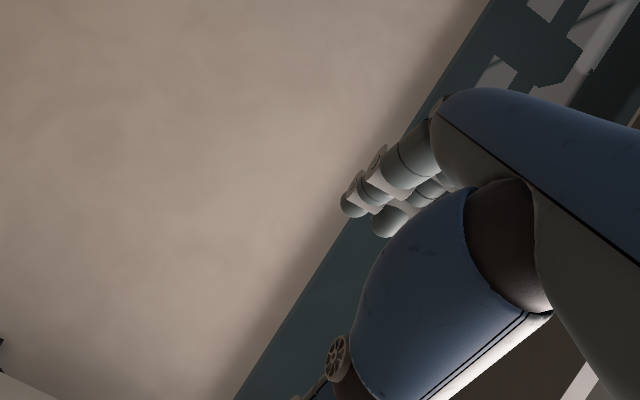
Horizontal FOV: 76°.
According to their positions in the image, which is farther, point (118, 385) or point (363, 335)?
point (118, 385)

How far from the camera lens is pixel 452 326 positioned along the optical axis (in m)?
0.114

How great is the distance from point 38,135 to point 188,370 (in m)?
1.163

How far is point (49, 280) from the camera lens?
170.4 cm

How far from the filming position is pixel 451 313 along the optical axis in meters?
0.113

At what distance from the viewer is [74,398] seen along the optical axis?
69.79 inches

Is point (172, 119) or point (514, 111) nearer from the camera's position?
point (514, 111)

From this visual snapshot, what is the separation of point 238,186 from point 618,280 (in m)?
1.721

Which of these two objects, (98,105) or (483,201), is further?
(98,105)

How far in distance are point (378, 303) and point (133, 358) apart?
1.962 meters

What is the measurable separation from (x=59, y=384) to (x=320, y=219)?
4.348ft

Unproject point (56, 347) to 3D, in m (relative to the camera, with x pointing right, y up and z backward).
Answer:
(-1.119, -0.626, -1.739)

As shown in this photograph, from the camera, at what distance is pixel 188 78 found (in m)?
1.674

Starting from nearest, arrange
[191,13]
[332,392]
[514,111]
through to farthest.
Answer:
[514,111], [332,392], [191,13]

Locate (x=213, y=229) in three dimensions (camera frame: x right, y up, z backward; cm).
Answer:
(-45.7, -12.7, -175.7)

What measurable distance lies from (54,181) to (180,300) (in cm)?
70.5

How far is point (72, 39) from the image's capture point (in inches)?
63.30

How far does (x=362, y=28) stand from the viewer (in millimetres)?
1730

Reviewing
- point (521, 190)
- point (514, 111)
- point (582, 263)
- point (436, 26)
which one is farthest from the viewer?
point (436, 26)

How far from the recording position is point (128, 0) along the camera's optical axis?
161.5 cm

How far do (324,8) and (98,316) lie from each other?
161.2cm

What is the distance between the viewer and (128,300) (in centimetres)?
175.0

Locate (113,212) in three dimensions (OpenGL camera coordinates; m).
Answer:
(-0.858, -0.052, -1.701)
